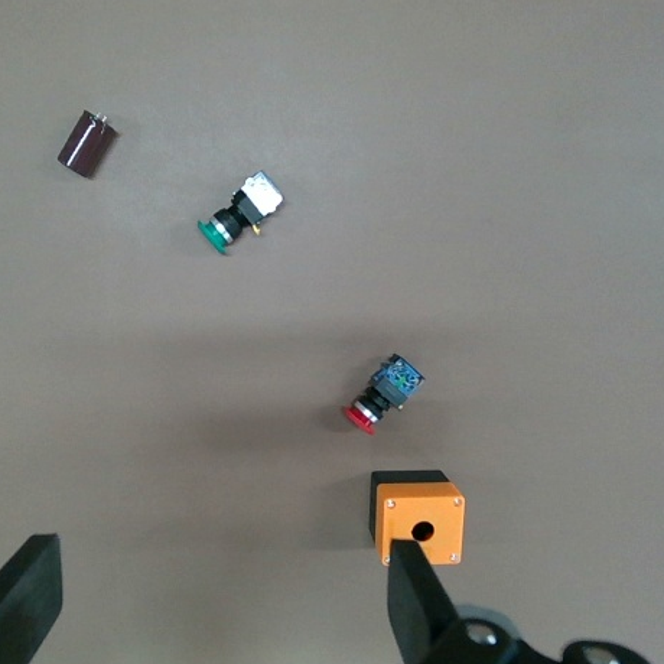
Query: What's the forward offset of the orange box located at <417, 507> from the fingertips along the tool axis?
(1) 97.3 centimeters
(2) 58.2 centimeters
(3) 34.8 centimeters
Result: 3
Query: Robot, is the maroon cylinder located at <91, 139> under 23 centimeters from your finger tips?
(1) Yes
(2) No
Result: 2
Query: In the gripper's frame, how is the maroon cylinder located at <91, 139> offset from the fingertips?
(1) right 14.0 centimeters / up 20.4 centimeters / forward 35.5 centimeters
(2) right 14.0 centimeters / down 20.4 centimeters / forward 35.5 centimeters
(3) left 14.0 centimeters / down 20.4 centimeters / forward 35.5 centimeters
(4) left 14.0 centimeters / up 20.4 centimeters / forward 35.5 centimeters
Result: 4
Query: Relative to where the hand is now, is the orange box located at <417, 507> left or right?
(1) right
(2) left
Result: 1
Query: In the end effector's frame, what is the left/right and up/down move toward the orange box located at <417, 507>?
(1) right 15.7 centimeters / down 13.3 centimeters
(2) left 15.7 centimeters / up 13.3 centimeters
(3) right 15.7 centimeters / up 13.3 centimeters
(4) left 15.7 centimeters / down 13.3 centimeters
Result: 1
